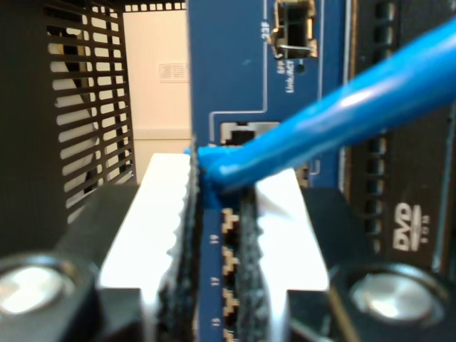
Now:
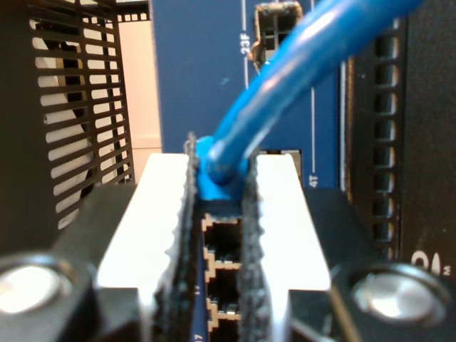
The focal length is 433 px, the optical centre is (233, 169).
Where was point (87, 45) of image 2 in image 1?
[94, 34]
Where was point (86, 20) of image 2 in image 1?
[95, 9]
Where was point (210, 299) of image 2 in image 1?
[228, 247]
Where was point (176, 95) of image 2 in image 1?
[205, 72]
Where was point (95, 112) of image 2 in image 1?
[101, 98]
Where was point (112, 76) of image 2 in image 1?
[116, 64]
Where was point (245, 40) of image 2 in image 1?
[265, 28]
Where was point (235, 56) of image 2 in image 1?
[256, 41]
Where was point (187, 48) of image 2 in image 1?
[216, 33]
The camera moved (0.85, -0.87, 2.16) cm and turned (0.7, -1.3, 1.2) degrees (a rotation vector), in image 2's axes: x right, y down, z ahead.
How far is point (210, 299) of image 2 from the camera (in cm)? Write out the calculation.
Match in image 1: (228, 247)
Lens distortion: small
Without the rotation = (228, 247) rotated by (-0.7, 1.3, -1.2) degrees = (240, 252)
Parallax in y = 252 - 299 = -47 px
Pixels from centre = 252 - 169 = 83 px
Depth = (focal length * move down - pixels from centre * move ahead) / parallax = (433 * (-0.87) - 83 * 2.16) / (-47) = (-376.71 - 179.28) / (-47) = -555.99 / (-47) = 11.8 cm
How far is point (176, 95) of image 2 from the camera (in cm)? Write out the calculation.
Match in image 1: (205, 72)
Lens distortion: small
Without the rotation = (205, 72) rotated by (-0.7, 1.3, -1.2) degrees = (213, 78)
Parallax in x = 213 - 176 = 37 px
Pixels from centre = 213 - 233 = -20 px
Depth = (focal length * move right - pixels from centre * move ahead) / parallax = (433 * 0.85 - (-20) * 2.16) / 37 = (368.05 - (-43.2)) / 37 = 411.25 / 37 = 11.1 cm
